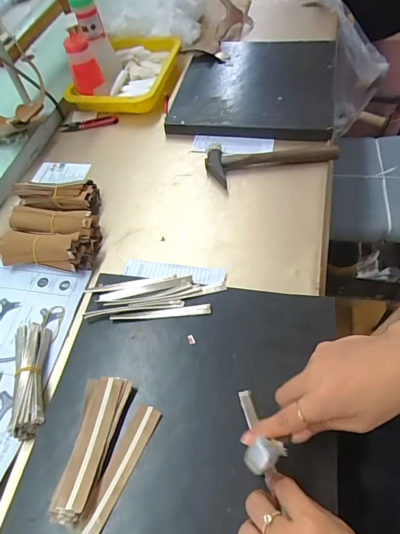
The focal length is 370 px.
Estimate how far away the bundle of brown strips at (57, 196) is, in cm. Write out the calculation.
Opposite edges: (13, 190), (101, 198)
Real size ≈ 13.9 cm
Size in pixels = √((101 - 13)² + (198 - 190)²) = 88 px
Depth = focal length × real size / size in pixels = 370 × 13.9 / 88 = 58.4 cm
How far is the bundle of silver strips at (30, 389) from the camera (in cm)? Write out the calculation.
Opposite edges: (34, 322), (24, 441)
Real size ≈ 13.9 cm
Size in pixels = √((34 - 24)² + (441 - 322)²) = 119 px
Depth = focal length × real size / size in pixels = 370 × 13.9 / 119 = 43.2 cm
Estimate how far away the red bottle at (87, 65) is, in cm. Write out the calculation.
Opposite edges: (72, 27), (93, 96)
Real size ≈ 13.7 cm
Size in pixels = √((93 - 72)² + (96 - 27)²) = 72 px
Depth = focal length × real size / size in pixels = 370 × 13.7 / 72 = 70.4 cm
